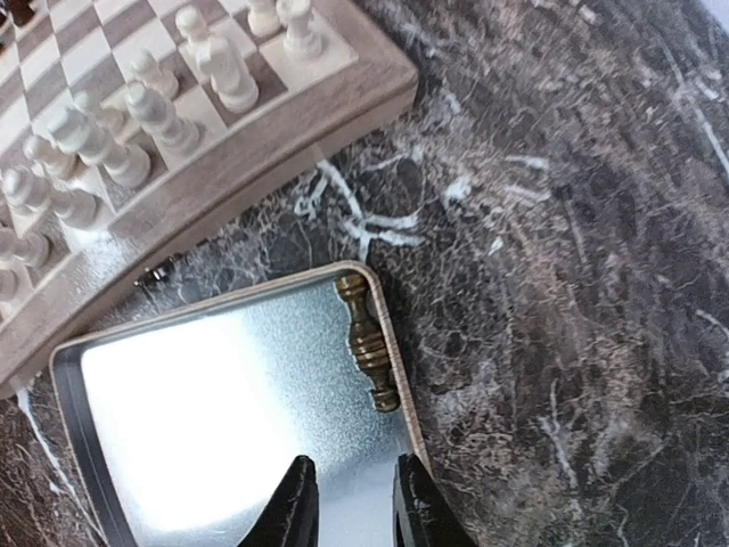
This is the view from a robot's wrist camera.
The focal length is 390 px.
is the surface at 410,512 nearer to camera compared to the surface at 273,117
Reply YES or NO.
YES
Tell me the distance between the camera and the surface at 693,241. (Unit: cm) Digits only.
16.6
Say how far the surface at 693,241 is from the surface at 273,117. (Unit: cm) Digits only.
23.4
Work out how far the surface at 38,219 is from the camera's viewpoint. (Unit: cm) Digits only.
14.8
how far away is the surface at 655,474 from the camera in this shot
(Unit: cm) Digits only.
15.4
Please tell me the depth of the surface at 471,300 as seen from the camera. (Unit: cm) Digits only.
16.6
